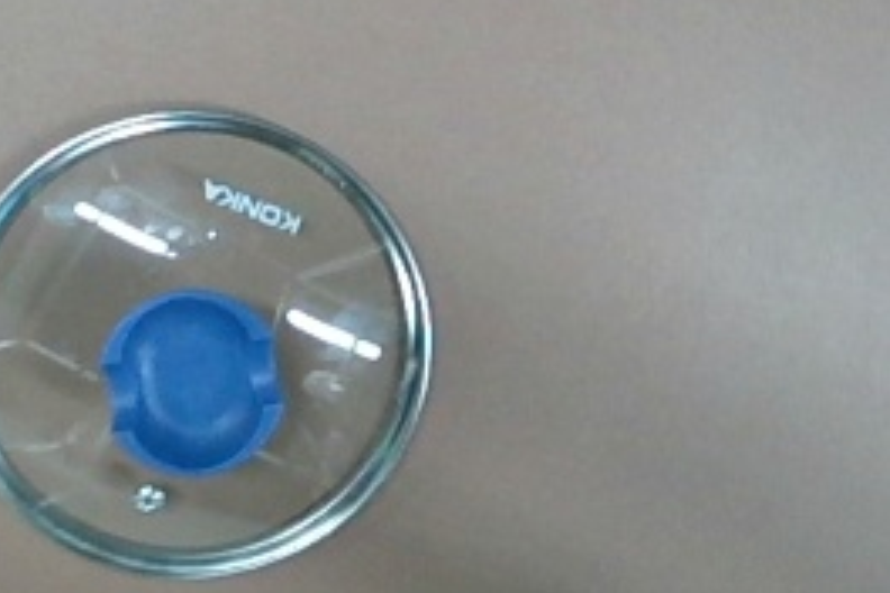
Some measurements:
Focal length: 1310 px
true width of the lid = 7 inches.
